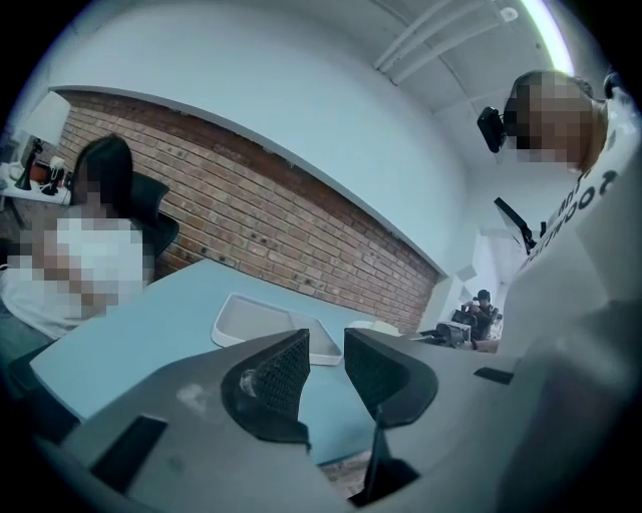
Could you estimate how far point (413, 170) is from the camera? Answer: 41.2 inches
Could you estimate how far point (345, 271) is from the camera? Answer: 41.2 inches
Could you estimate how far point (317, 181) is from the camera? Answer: 35.0 inches
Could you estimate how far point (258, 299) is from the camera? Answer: 21.6 inches
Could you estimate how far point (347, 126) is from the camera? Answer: 30.5 inches
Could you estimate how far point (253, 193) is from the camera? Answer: 29.7 inches
